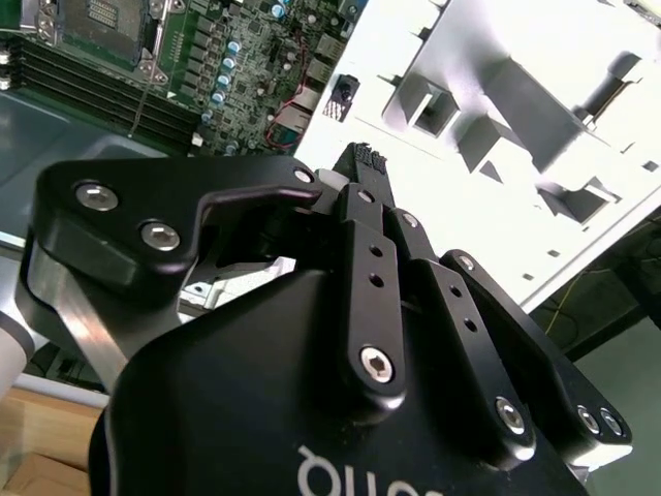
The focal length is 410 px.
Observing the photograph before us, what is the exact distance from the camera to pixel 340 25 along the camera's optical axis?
10.93 inches

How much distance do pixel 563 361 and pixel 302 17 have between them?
271 millimetres

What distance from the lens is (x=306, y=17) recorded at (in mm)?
282

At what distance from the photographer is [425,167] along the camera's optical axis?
0.379 metres

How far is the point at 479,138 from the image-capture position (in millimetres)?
336

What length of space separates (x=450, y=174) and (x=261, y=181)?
0.311m

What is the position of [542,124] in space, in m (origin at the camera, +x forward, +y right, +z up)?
(0.239, 0.126, 0.072)

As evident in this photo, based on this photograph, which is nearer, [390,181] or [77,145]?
[77,145]

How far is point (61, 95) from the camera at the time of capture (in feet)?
1.059

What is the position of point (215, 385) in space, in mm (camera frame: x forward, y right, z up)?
(60, -17, -21)

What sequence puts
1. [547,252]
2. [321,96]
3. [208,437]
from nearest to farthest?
[208,437], [321,96], [547,252]

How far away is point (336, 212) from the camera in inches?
4.77

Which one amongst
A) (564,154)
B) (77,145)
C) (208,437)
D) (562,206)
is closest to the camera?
(208,437)

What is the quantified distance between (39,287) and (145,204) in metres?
0.027

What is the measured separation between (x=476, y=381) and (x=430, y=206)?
34.2cm

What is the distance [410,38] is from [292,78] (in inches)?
3.70

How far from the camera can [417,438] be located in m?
0.071

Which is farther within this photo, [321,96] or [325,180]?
[321,96]

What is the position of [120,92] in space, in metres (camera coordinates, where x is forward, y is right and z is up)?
(0.320, -0.164, 0.122)

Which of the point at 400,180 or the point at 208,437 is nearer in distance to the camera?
the point at 208,437

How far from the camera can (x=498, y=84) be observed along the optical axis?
31.3 centimetres

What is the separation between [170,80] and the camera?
313mm

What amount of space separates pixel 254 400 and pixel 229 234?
51 millimetres
